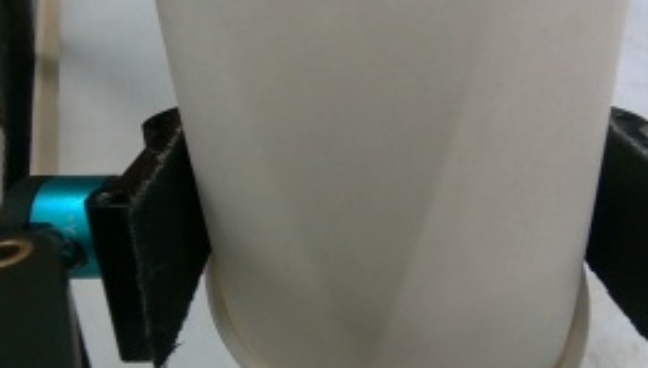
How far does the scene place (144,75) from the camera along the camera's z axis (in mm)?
285

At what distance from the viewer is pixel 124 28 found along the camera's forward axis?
1.045 feet

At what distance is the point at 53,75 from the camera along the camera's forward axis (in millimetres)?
289

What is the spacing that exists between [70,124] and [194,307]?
0.410 feet

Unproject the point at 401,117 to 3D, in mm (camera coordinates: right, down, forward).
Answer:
(9, -8, 61)

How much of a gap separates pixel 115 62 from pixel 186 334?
17.4cm

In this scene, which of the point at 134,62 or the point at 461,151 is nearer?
the point at 461,151

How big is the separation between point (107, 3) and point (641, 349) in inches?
13.25

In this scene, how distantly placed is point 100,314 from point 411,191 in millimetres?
160

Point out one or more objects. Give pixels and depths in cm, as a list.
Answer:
- cup [392, 119]: 6.1 cm

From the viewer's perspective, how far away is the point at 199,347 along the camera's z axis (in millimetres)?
182

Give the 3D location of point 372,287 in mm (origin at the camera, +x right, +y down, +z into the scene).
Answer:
(7, 14, 74)

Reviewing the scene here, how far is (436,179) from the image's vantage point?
2.56 inches

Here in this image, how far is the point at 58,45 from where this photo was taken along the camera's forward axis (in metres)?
0.309

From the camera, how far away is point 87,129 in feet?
0.847

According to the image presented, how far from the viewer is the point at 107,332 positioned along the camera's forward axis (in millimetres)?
187
